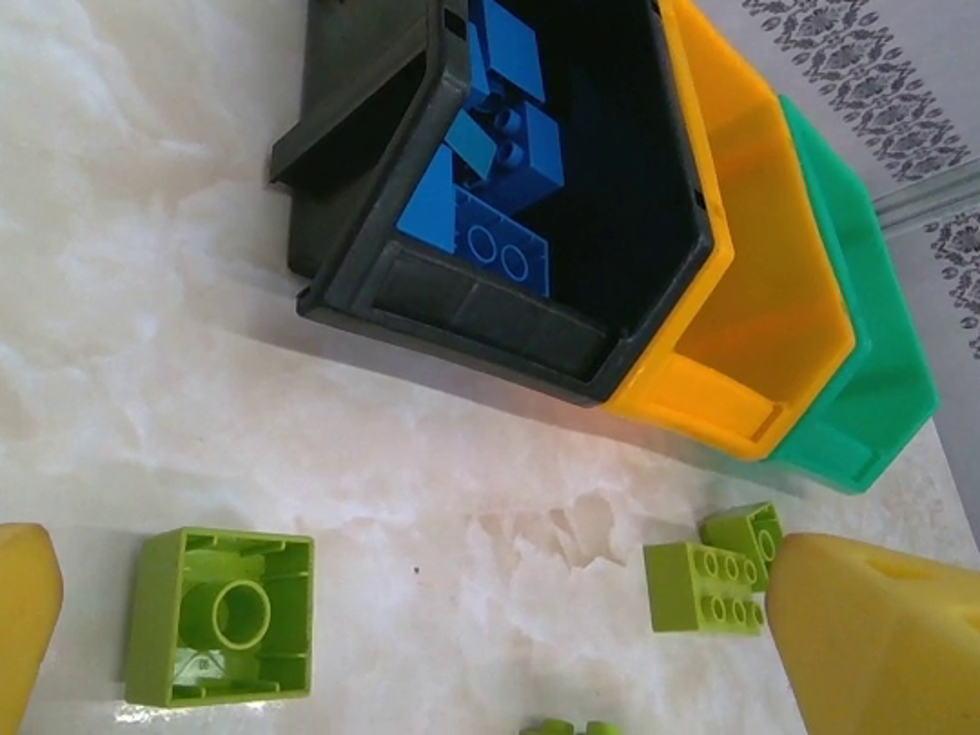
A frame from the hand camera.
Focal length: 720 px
Operator: Am I, at my fingertips, closer than 0.05 m to the black container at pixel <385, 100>? (Y/N)
Robot: N.
Operator: The orange bin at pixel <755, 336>: left or right of the hand?
Robot: right
Operator: lateral offset of the yellow-green lego at pixel <699, 585> from the gripper fingers (meters)?
Robot: right: 0.108
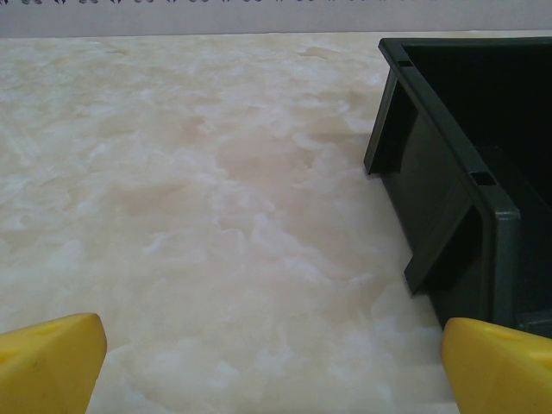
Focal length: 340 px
Operator: Am I, at my fingertips, closer than 0.08 m to the black container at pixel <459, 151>? (Y/N)
Robot: N.
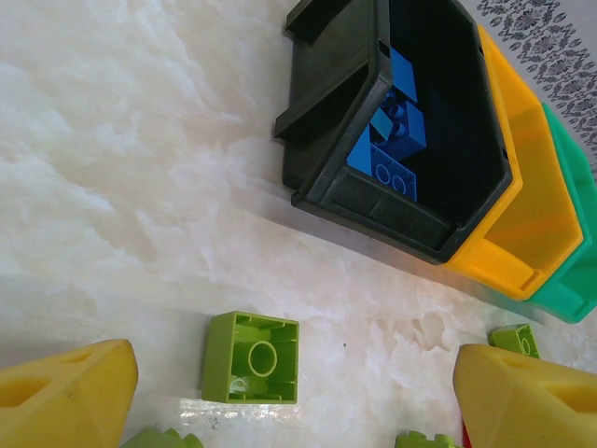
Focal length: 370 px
Operator: Am I, at my fingertips, closer than 0.094 m to the green lego at pixel <252, 354>? (Y/N)
Robot: Y.
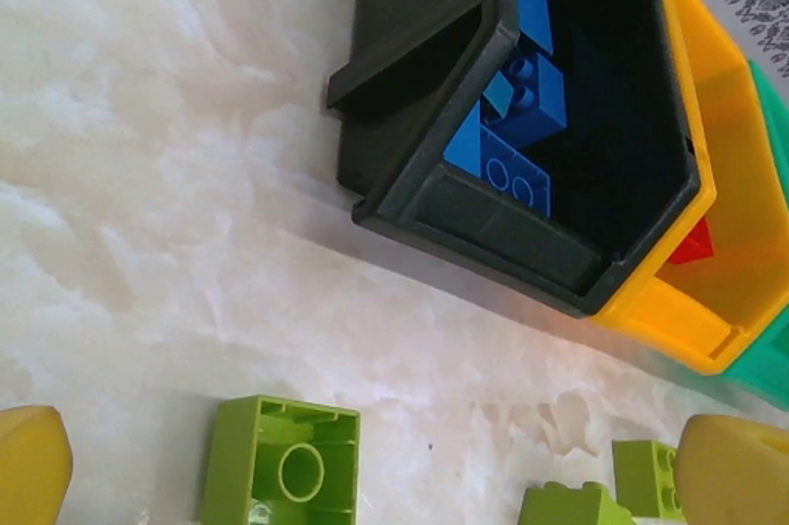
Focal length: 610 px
Operator: Am I, at my fingertips, closer than 0.49 m to the yellow-green lego at pixel <645, 462>? (Y/N)
Robot: Y.
